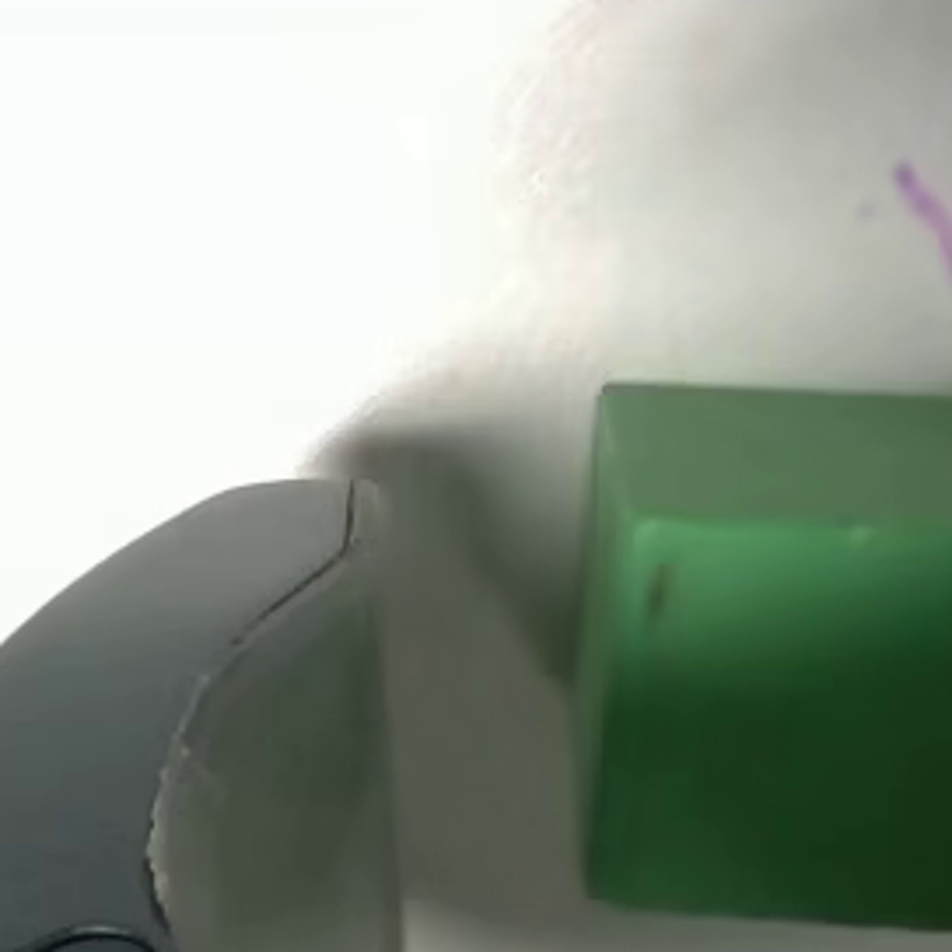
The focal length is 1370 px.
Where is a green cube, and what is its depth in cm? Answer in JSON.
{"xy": [841, 610], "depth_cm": 11.1}
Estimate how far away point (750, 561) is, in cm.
11.0
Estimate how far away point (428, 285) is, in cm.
14.4
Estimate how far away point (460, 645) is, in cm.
16.2
